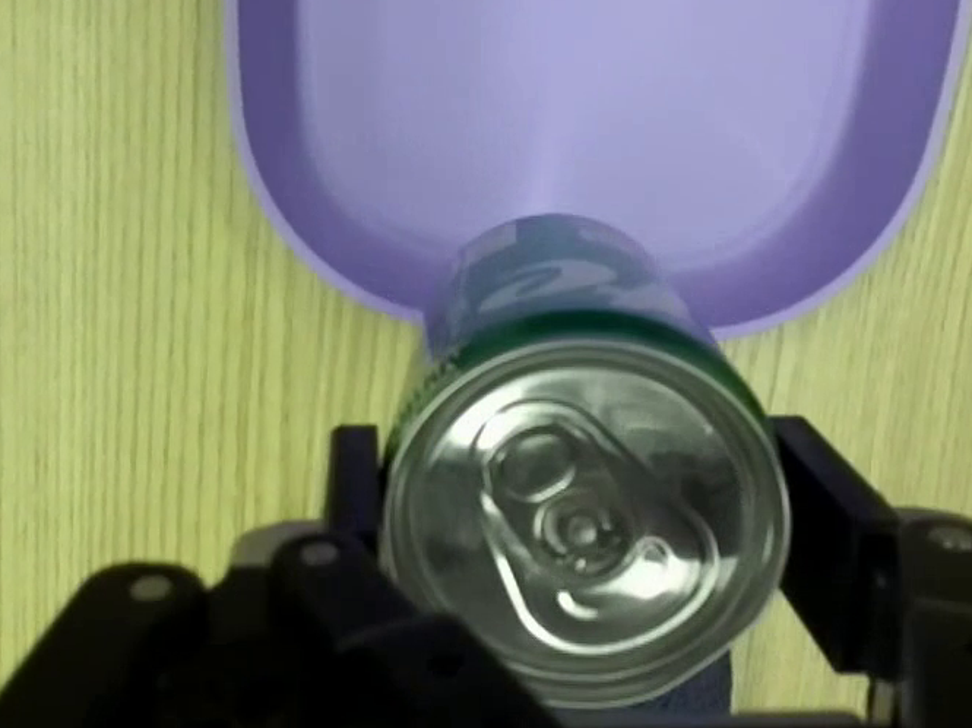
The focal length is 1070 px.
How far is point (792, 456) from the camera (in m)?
0.15
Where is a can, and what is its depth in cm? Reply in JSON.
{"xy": [588, 519], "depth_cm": 14.6}
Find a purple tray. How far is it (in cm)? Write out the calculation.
Location: (620, 37)
Endpoints: (231, 94), (950, 94)
Size in the image = 950 - 231 = 719 px
Physical size ≈ 18.2 cm
Depth = focal length × physical size / size in the image = 1070 × 18.2 / 719 = 27.1 cm
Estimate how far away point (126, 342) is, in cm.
31.6
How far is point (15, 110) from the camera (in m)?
0.30
